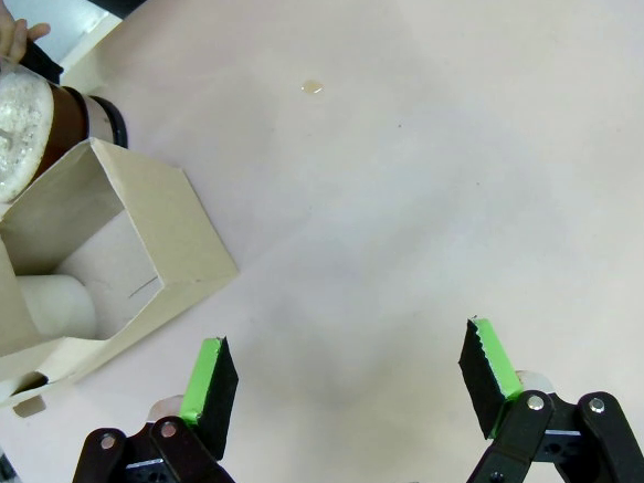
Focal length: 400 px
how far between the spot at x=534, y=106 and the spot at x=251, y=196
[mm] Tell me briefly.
195 mm or so.

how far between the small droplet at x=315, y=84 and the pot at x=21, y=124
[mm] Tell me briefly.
188 mm or so.

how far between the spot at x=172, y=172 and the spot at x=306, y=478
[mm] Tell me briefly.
219 mm or so.

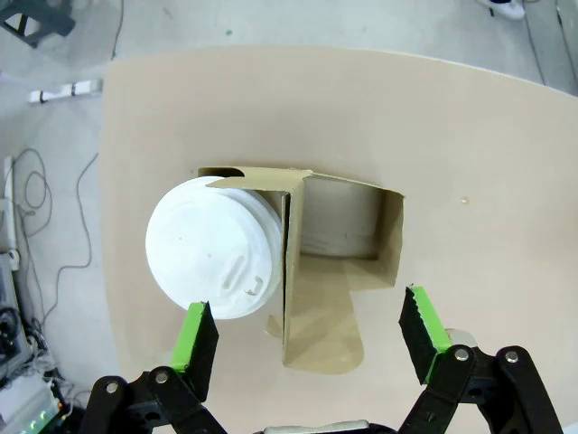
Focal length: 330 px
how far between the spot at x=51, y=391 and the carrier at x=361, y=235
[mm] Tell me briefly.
2190 mm or so.

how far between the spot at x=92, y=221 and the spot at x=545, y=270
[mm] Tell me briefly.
1595 mm or so.

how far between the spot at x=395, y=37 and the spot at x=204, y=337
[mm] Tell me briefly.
1326 mm or so.

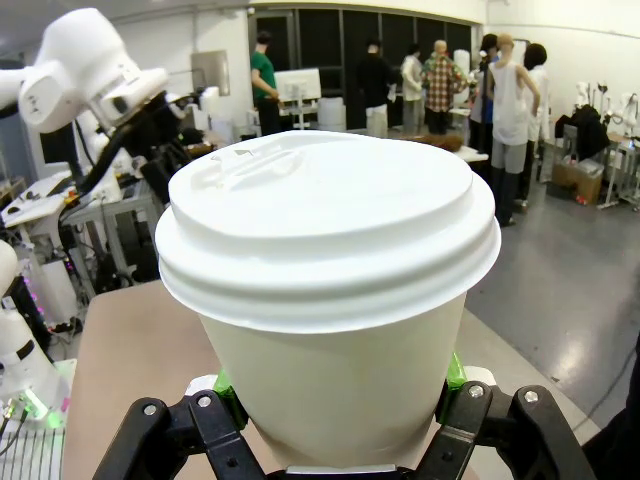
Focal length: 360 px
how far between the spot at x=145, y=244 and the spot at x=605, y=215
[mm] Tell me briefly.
4543 mm or so.

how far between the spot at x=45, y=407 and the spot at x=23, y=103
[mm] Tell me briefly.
687 mm or so.

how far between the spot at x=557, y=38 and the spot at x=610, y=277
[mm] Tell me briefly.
5205 mm or so.

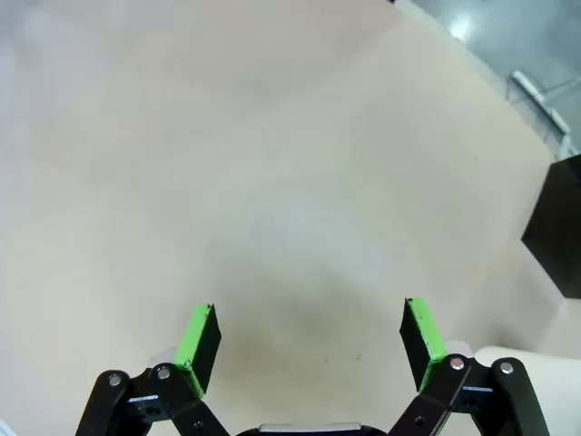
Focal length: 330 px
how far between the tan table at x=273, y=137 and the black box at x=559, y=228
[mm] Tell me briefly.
284 mm or so.

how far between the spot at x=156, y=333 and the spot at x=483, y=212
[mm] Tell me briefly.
302 mm or so.

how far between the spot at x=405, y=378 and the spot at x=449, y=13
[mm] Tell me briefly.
1778 mm or so.

